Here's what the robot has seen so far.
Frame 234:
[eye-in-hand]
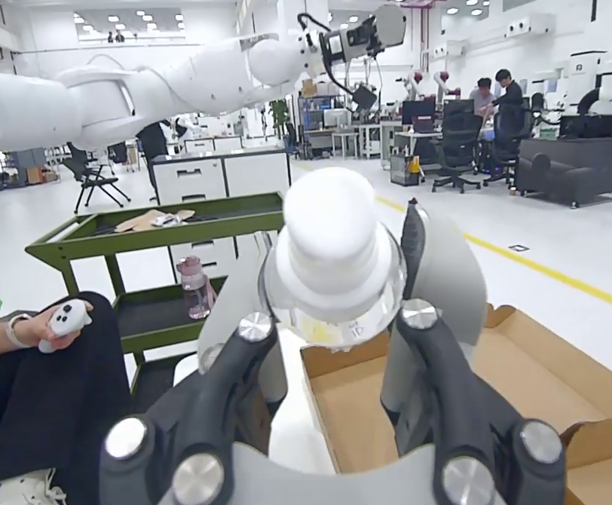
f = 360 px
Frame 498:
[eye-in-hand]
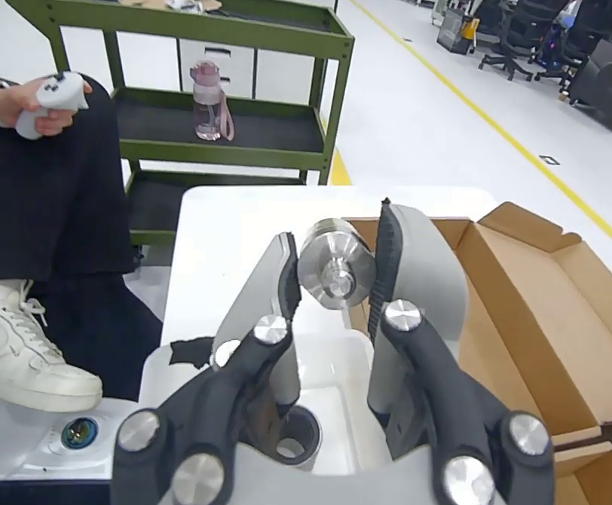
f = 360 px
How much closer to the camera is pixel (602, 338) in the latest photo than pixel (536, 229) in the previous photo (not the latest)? 7.2 feet
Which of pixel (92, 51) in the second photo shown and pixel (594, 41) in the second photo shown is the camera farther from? Pixel (594, 41) in the second photo shown
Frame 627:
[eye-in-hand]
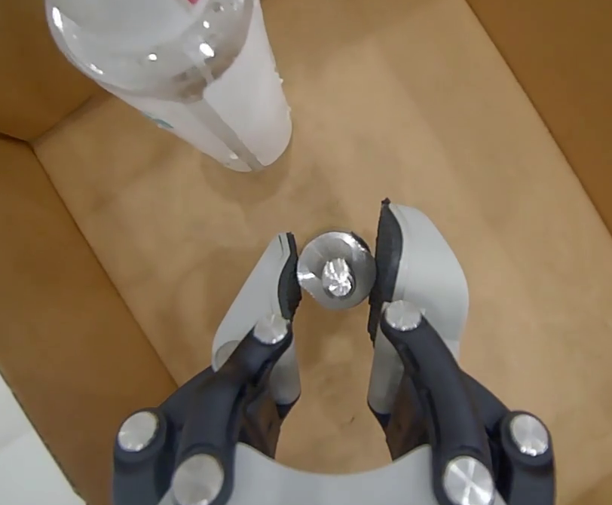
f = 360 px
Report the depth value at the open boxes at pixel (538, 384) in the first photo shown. About 1.7 feet
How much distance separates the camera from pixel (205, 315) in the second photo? About 1.5 feet
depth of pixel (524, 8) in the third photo About 0.4 feet
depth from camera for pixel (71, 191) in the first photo About 18.1 feet
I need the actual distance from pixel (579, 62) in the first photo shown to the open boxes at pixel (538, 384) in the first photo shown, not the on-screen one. About 12.7 feet
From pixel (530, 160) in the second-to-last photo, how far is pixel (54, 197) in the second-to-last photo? About 7.9 feet
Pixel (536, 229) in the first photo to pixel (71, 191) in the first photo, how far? About 19.7 feet
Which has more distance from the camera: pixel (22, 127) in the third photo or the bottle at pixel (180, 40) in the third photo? Pixel (22, 127) in the third photo
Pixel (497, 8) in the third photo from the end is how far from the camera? About 18.2 feet
